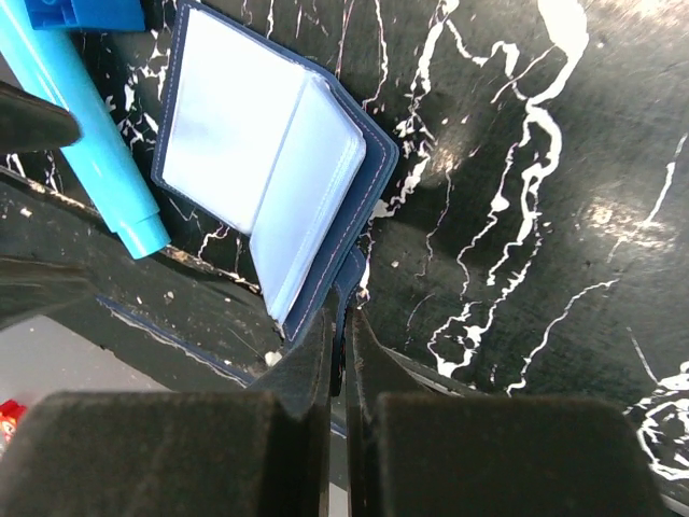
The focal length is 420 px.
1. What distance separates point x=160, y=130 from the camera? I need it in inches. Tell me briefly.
Looks like 9.2 inches.
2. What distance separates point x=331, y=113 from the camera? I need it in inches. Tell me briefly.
Looks like 6.4 inches.
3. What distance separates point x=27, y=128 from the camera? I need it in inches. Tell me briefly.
Looks like 6.1 inches.
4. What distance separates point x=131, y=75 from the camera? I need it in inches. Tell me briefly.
Looks like 9.3 inches.
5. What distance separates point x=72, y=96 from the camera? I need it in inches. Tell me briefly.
Looks like 8.9 inches.
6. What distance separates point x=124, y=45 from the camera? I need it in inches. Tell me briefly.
Looks like 9.1 inches.
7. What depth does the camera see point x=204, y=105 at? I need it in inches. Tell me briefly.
Roughly 8.4 inches from the viewpoint.
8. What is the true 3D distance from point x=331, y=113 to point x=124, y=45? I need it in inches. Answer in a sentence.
They're about 5.8 inches apart.
